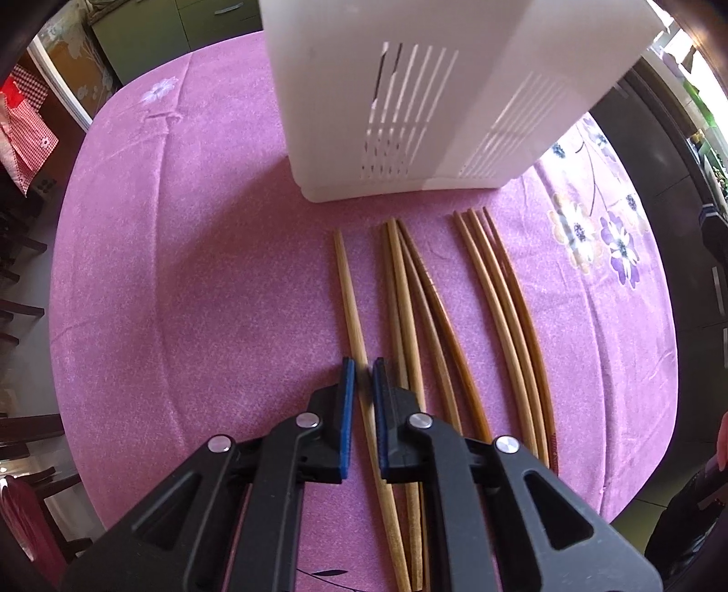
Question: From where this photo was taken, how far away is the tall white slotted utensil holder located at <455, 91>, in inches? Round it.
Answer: About 3 in.

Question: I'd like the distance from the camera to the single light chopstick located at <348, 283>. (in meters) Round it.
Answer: I'd say 0.14 m.

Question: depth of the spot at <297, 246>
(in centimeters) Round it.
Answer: 14 cm from the camera.

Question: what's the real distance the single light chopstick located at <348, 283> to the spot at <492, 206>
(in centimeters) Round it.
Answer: ~10 cm

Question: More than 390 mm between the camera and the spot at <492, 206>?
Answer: Nope

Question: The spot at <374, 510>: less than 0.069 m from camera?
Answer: Nope

